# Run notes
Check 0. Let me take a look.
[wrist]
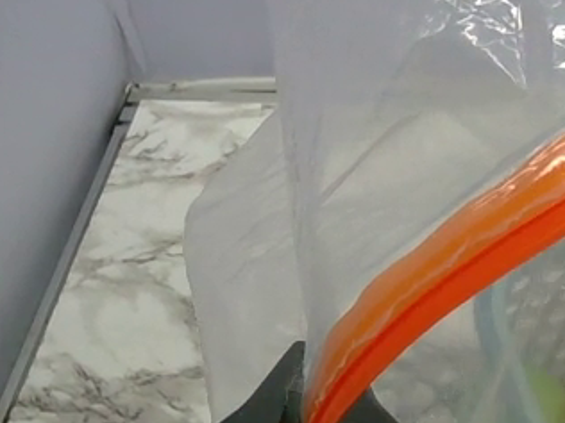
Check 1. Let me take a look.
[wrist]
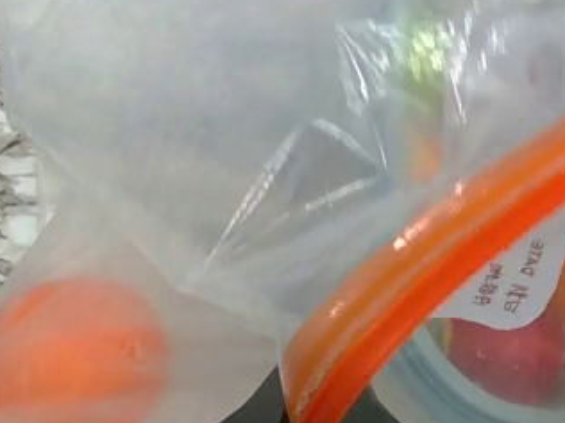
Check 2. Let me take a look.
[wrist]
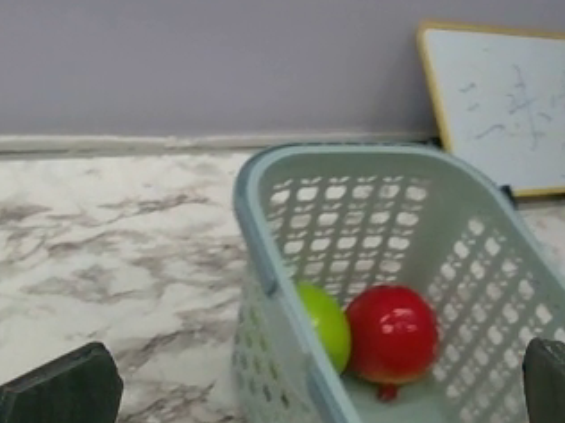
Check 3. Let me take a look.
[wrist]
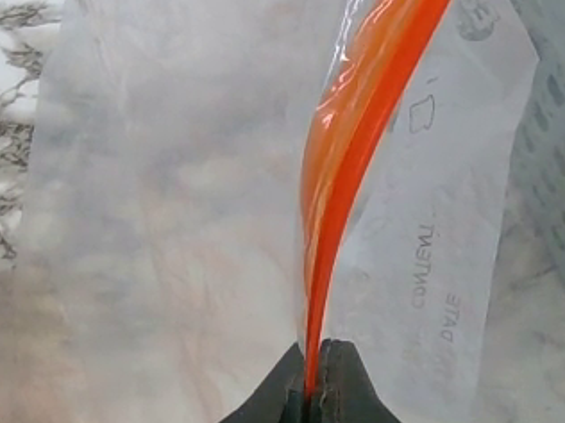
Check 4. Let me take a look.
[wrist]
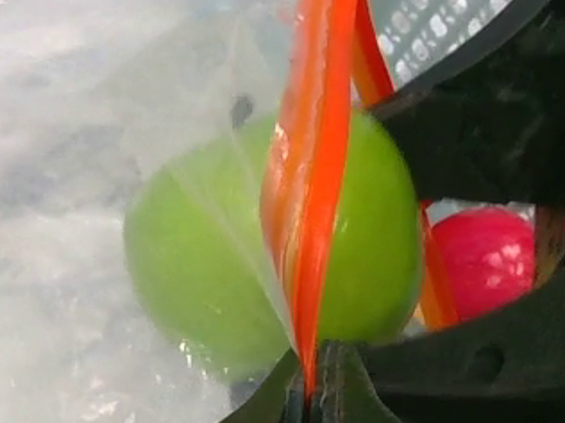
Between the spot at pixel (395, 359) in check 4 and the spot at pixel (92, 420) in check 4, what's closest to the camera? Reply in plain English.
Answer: The spot at pixel (395, 359) in check 4, by the look of it.
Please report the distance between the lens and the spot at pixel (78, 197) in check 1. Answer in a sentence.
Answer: It's 15.6 inches away.
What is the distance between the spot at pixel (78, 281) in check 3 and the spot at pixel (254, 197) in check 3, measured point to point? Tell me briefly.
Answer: Just about 3.8 inches.
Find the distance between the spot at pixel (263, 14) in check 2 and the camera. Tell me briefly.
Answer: About 28.3 inches.
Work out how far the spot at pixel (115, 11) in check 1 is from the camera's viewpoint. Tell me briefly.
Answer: 17.1 inches or so.
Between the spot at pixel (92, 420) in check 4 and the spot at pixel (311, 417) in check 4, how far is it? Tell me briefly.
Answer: 11.4 inches
